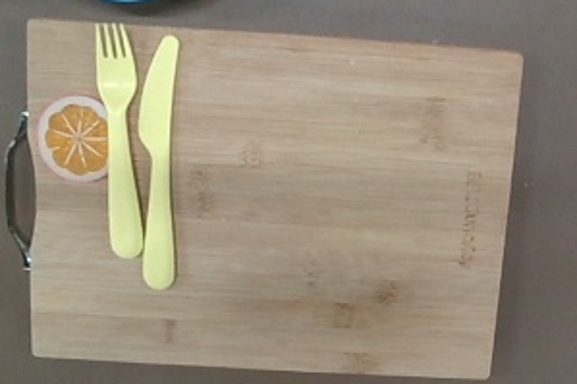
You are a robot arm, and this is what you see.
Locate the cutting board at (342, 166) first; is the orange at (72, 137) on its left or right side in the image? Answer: left
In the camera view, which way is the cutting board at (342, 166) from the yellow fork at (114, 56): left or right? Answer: right
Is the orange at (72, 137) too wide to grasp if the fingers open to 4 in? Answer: no
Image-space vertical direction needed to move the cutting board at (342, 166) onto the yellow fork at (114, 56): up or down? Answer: up
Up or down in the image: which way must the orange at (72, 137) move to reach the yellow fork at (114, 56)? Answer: up
